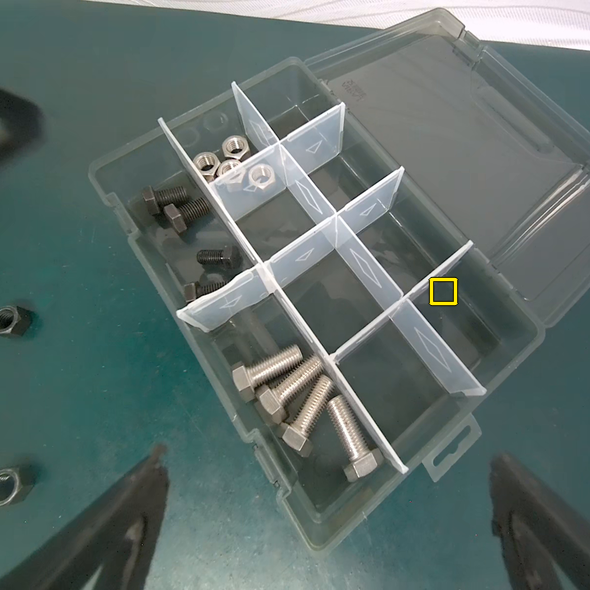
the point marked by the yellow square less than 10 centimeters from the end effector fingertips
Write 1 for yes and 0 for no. 0
